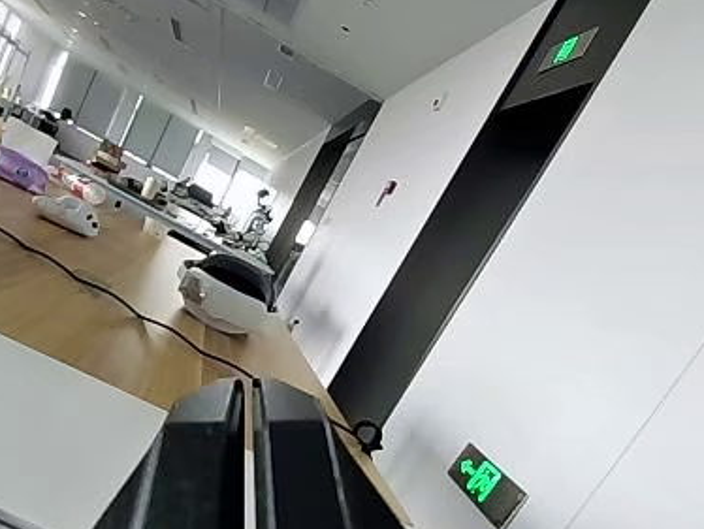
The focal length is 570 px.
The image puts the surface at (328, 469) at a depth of 68 mm.
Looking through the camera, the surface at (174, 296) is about 921 mm away.
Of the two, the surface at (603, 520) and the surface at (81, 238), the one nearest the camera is the surface at (81, 238).
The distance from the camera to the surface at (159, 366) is 565 mm.
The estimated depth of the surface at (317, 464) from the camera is 69 mm.
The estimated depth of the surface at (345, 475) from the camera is 68 mm.
